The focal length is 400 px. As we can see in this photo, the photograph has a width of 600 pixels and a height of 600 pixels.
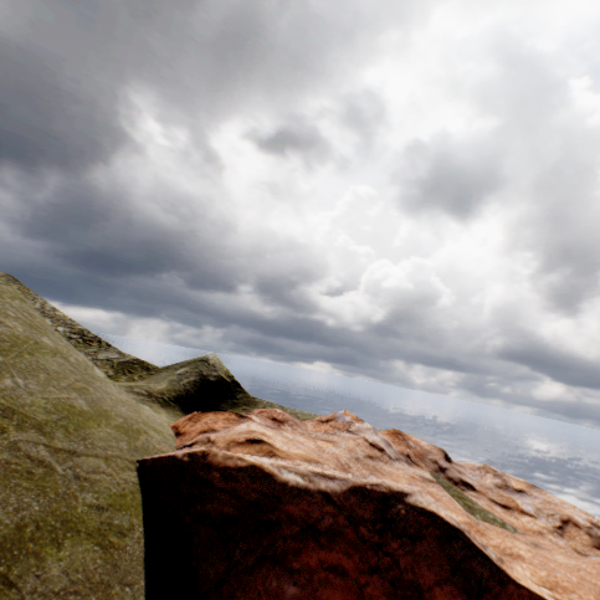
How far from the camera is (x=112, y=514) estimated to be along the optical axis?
11.8 m

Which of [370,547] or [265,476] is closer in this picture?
[370,547]

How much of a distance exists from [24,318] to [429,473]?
24.9 m

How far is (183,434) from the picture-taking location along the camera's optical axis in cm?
1861

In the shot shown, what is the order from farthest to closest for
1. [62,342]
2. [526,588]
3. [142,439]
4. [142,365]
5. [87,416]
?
[142,365], [62,342], [142,439], [87,416], [526,588]

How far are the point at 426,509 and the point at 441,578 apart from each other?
194 cm

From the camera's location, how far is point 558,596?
36.8ft

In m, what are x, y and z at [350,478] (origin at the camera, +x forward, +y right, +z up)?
(13.61, 1.88, -6.48)

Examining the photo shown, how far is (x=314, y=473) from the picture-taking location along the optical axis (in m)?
14.0

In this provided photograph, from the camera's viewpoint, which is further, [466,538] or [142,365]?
[142,365]

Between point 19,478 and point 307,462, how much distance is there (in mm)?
9147

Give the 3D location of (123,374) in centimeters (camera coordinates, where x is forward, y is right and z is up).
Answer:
(3795, -1593, -722)

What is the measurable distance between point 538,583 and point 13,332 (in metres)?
21.1

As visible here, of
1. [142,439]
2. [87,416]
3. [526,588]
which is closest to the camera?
[526,588]

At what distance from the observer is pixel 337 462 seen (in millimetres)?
18990

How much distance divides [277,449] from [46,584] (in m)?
8.36

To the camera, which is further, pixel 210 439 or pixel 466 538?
pixel 210 439

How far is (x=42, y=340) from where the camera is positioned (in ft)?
53.7

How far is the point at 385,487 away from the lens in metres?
13.1

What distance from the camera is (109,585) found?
1020 centimetres

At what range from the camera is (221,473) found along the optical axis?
13.3m

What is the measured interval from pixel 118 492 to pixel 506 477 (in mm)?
32207

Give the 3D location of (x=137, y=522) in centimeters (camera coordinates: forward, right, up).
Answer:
(1216, -488, -688)
